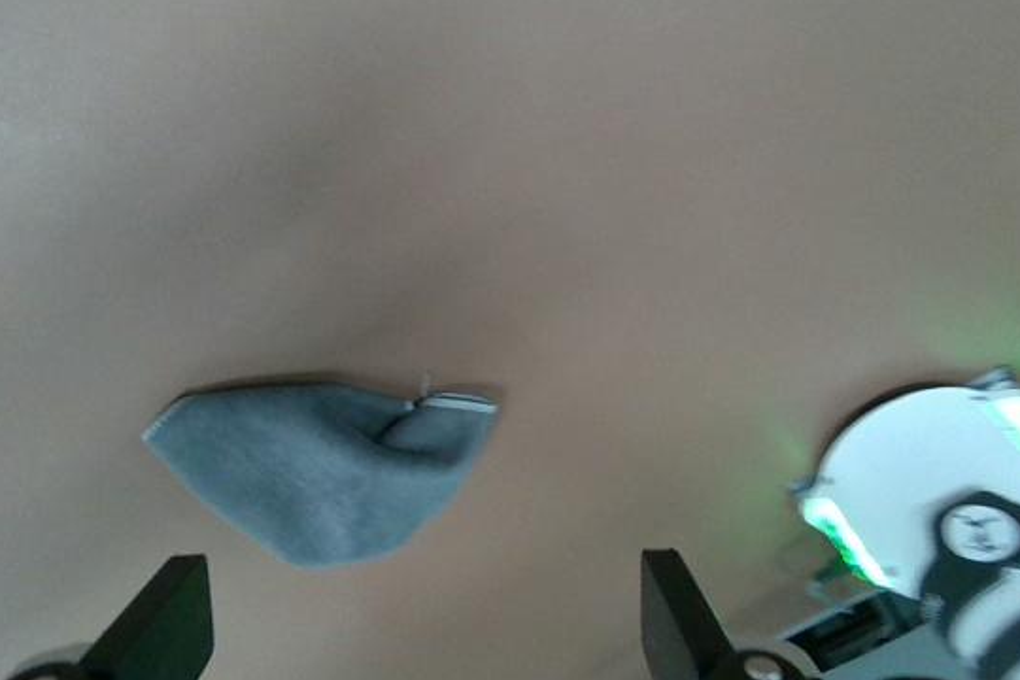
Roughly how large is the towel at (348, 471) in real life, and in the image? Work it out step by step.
Actual size ≈ 19.8 cm
Edges: (170, 468), (466, 473)
Apparent size = √((466 − 170)² + (473 − 468)²) = 296 px
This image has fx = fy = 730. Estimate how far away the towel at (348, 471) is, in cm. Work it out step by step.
Distance from the camera = focal length × actual size ÷ apparent size = 730 × 19.8 ÷ 296 = 48.8 cm
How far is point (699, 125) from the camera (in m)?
0.416
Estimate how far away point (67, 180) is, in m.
0.393
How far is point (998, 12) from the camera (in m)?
0.397
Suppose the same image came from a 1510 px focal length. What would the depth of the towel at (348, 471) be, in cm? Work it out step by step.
Distance from the camera = focal length × actual size ÷ apparent size = 1510 × 19.8 ÷ 296 = 101.0 cm
